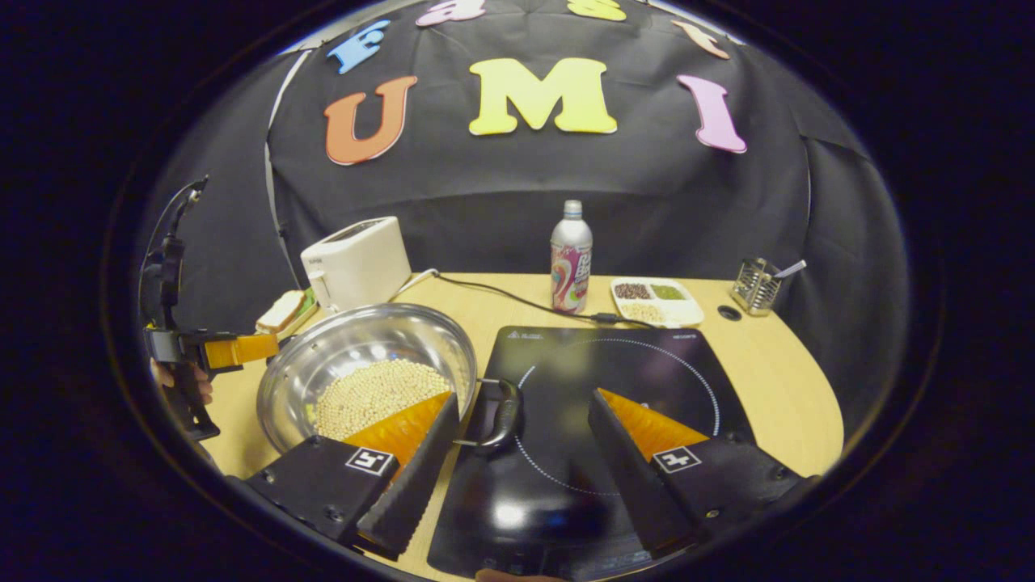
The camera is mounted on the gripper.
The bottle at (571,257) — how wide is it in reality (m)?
0.065 metres, roughly.
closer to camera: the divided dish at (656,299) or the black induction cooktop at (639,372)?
Closer: the black induction cooktop
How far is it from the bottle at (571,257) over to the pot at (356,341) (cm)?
I get 35.6 centimetres.
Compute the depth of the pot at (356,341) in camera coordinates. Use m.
Its depth is about 0.318 metres.
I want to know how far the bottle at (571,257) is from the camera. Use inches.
The depth is 15.3 inches.
